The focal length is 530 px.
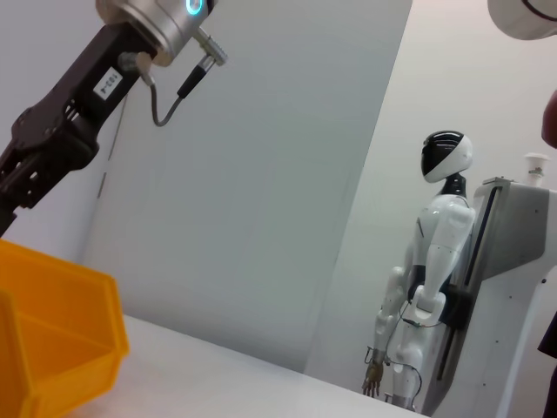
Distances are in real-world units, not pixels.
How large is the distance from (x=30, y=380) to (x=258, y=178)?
0.537 meters

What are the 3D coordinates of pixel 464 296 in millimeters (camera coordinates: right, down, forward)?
(700, 312, 1951)

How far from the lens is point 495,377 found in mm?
1926

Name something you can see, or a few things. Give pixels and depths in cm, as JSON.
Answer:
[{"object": "yellow bin", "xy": [51, 340], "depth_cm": 50.3}]

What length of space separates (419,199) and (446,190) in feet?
1.528

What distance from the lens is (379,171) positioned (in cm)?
262.6

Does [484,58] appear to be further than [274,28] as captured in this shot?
Yes

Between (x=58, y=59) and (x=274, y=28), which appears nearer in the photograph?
(x=58, y=59)

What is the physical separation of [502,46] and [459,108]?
1.176ft

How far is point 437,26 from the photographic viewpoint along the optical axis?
262.5 centimetres

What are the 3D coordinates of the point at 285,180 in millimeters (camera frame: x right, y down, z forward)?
(20, -49, 846)

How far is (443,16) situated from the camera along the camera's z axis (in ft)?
8.607

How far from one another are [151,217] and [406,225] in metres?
1.893

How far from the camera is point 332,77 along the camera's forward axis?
0.831 metres

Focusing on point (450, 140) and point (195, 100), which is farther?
point (450, 140)

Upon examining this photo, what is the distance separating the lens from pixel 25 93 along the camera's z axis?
630mm

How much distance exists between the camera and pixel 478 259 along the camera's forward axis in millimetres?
1972

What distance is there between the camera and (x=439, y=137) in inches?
83.04
